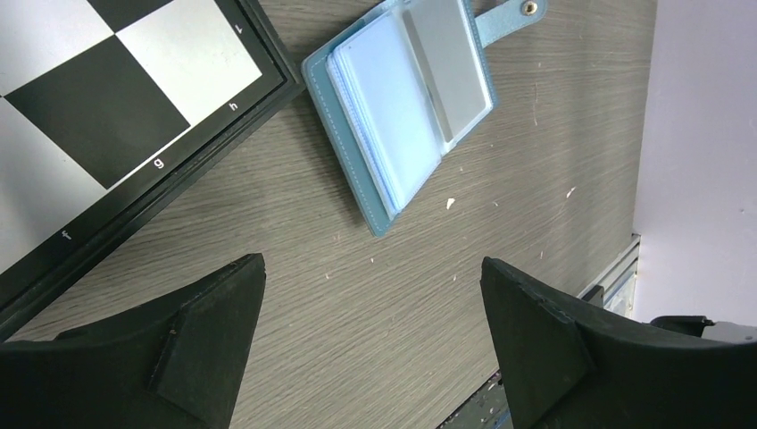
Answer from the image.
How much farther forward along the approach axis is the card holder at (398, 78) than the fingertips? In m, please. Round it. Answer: 0.11m.
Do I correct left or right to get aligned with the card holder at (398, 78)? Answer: Right.
